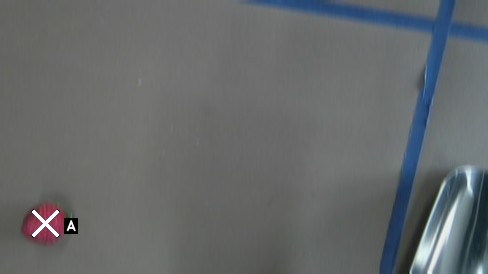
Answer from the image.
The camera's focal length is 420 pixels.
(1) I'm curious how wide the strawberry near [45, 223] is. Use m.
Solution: around 0.034 m
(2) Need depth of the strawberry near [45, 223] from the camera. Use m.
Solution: around 0.320 m
